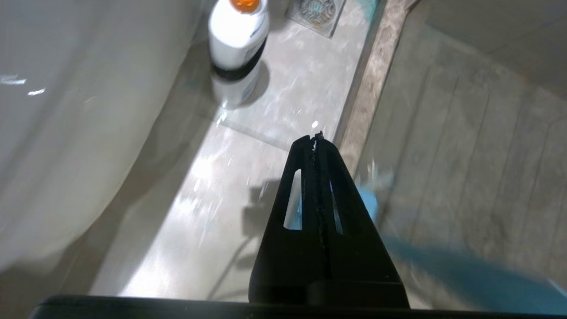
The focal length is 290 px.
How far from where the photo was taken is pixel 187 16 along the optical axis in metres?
0.491

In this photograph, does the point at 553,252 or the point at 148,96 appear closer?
the point at 148,96

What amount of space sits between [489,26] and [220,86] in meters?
0.493

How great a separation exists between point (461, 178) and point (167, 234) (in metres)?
0.558

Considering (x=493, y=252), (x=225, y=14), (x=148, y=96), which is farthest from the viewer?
(x=493, y=252)

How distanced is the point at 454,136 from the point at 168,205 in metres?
0.556

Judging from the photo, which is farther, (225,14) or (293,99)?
(293,99)

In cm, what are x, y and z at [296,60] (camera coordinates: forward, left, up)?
(55.7, -2.1, 19.3)

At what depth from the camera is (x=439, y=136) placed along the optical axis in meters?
0.554

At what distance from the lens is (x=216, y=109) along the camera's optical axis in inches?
20.50

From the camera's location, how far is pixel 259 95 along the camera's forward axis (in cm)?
53.7

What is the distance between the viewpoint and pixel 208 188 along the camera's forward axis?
49.9 centimetres

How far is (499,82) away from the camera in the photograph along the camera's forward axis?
1.975ft

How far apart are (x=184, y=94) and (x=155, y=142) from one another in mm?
101

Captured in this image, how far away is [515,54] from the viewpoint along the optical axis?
22.24 inches

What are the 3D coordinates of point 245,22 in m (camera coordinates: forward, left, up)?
(0.284, 0.040, 0.137)

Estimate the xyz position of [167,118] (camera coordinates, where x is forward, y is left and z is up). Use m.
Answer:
(0.502, 0.209, 0.072)

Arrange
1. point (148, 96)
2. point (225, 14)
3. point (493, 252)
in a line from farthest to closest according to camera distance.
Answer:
point (493, 252)
point (148, 96)
point (225, 14)

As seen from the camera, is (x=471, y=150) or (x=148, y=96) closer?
(x=148, y=96)

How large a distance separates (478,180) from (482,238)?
113 millimetres

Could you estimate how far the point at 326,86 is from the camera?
22.17 inches

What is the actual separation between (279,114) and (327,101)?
0.099 metres

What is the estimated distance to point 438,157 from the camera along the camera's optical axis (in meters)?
0.550
